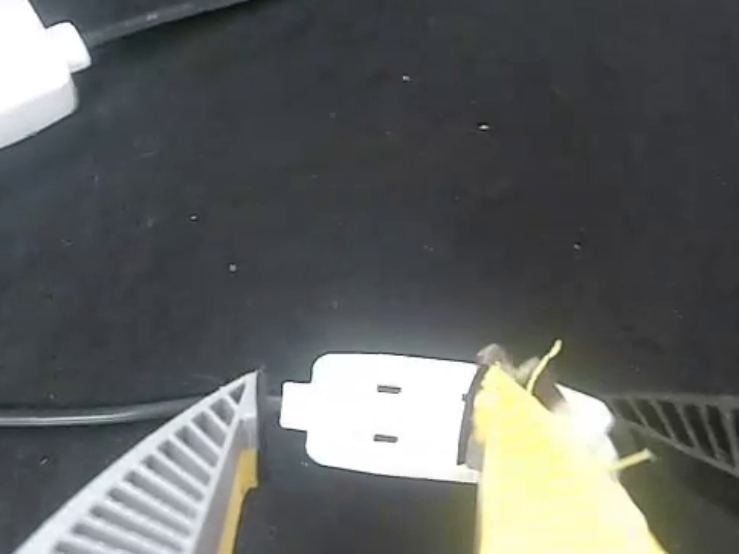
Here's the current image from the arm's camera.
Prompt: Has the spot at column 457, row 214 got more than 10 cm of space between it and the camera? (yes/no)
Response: Yes.

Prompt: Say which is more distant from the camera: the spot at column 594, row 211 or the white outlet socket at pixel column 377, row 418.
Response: the spot at column 594, row 211

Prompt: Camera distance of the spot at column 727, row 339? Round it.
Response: About 22 cm from the camera.

